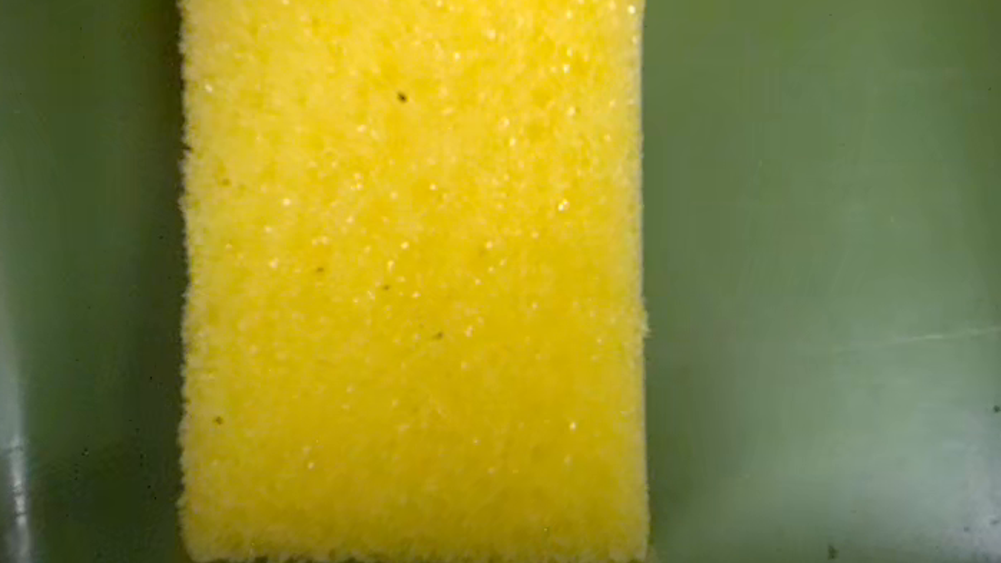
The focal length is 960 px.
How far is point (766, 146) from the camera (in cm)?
15.5
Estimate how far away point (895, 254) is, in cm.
15.4
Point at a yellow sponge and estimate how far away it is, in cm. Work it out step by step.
Pixel: (414, 330)
Edges: (185, 174), (638, 172)
Size in pixels = sqrt((638 - 185)**2 + (174 - 172)**2) = 453 px
Actual size ~ 6.6 cm
Depth = focal length * actual size / size in pixels = 960 * 6.6 / 453 = 14.0 cm
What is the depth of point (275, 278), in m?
0.138
